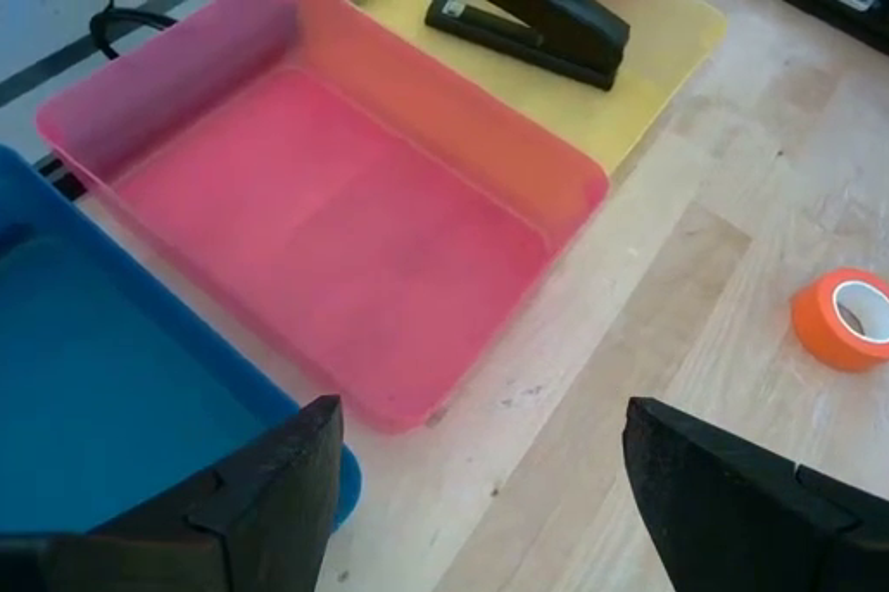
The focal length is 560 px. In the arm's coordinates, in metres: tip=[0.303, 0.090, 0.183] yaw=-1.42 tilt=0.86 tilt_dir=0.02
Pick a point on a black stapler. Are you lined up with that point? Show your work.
Black stapler: pixel (570, 40)
Spot straight below the gripper: (390, 540)
Error right in the picture ≈ 0.119 m
Error up in the picture ≈ 0.345 m
Picture right, in the arm's axes = (cos(yaw), sin(yaw)) = (cos(-1.42), sin(-1.42)) = (0.150, -0.989)
Picture up, in the arm's axes = (-sin(yaw), cos(yaw)) = (0.989, 0.150)
Move = error right × picture right + error up × picture up = 0.119 × (0.150, -0.989) + 0.345 × (0.989, 0.150) = (0.359, -0.066) m
Goal = tip + move = (0.303, 0.090) + (0.359, -0.066) = (0.662, 0.024) m
Distance to move = √(0.359² + (-0.066)²) = 0.365 m
Lined up (within 0.02 m)? 0.365 ≥ 0.02, so no
